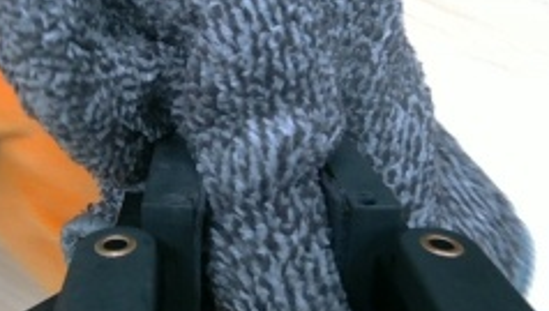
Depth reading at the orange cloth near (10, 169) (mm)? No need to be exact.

approximately 111 mm

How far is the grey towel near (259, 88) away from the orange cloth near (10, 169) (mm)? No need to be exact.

approximately 70 mm

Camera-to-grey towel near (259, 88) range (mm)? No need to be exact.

approximately 76 mm

